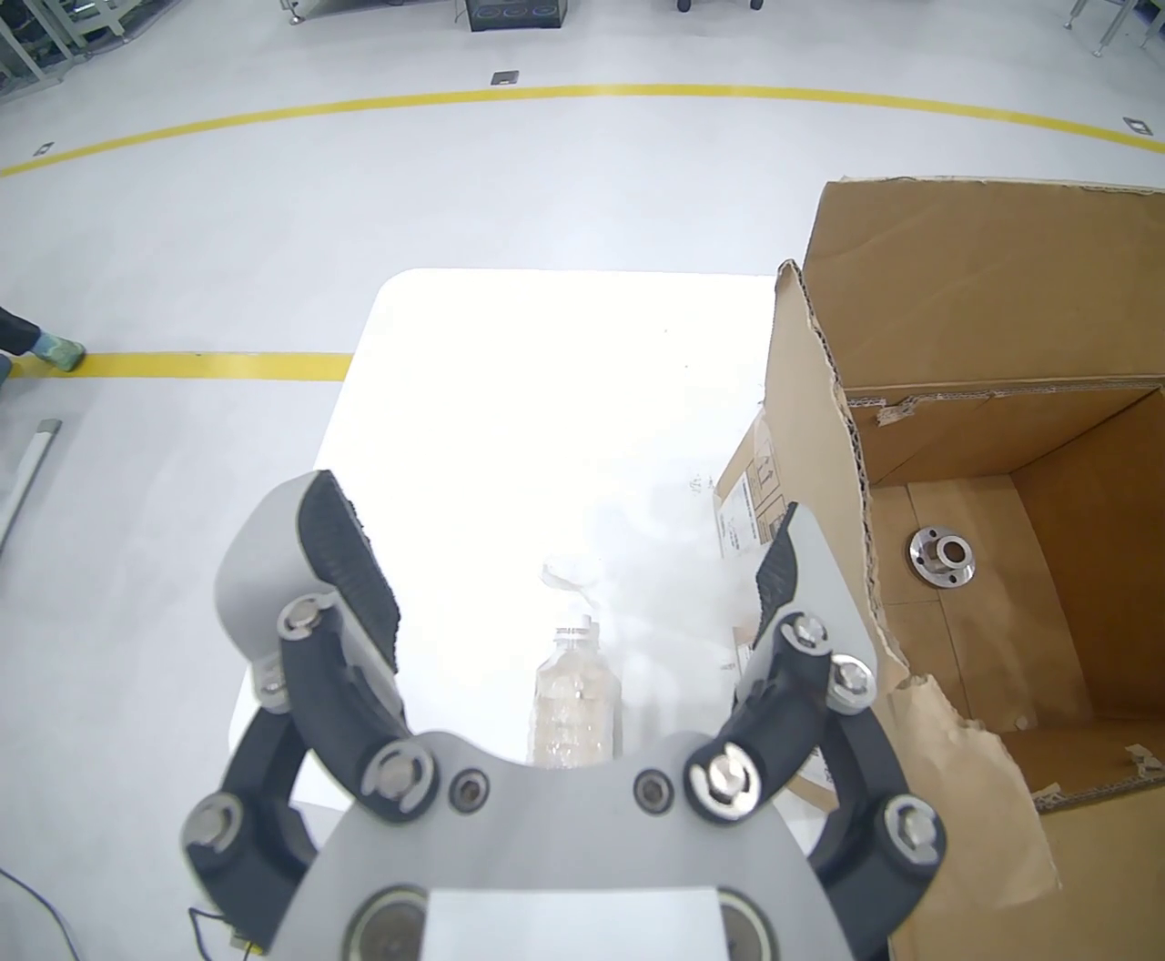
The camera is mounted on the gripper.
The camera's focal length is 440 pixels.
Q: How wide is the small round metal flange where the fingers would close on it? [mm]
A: About 55 mm
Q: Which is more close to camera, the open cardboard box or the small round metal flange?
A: The open cardboard box
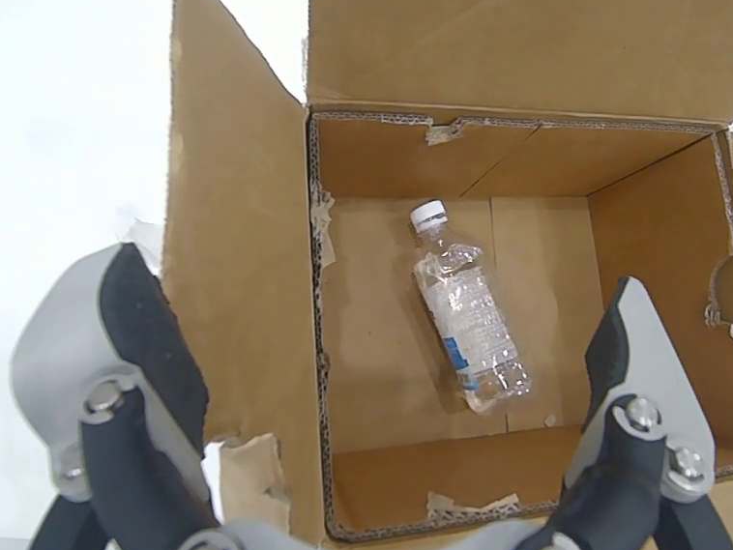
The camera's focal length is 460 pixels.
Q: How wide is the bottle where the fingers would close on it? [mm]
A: About 58 mm
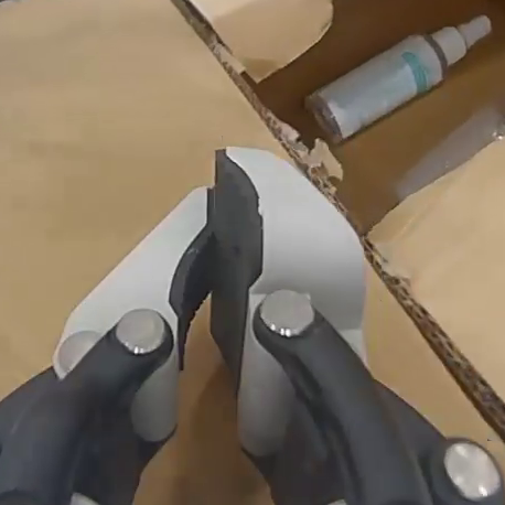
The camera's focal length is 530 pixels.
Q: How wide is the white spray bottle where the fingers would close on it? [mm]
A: About 40 mm
